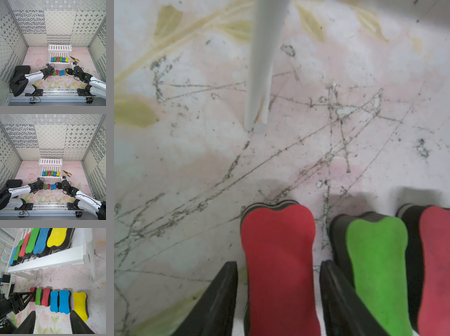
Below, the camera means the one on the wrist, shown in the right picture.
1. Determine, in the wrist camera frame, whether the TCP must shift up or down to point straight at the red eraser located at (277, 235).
up
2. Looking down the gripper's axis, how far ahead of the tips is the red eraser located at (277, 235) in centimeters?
0.5
